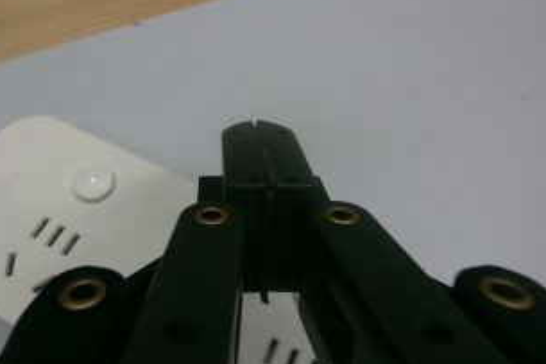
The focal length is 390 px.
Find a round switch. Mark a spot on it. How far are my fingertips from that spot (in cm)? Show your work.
Where the fingertips would meet: pixel (244, 155), depth ≈ 10.8 cm
Round switch: pixel (93, 180), depth ≈ 13.7 cm
Forward = object depth - fingertip depth = 13.7 - 10.8 = 2.9 cm
Right of the fingertips ≈ -5.2 cm
Down from the fingertips ≈ 0.7 cm
Total distance = sqrt(forward^2 + right^2 + down^2) = sqrt(2.9^2 + (-5.2)^2 + 0.7^2) = 6.0 cm
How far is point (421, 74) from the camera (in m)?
0.210
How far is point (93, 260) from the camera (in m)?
0.125
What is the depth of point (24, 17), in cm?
25.8
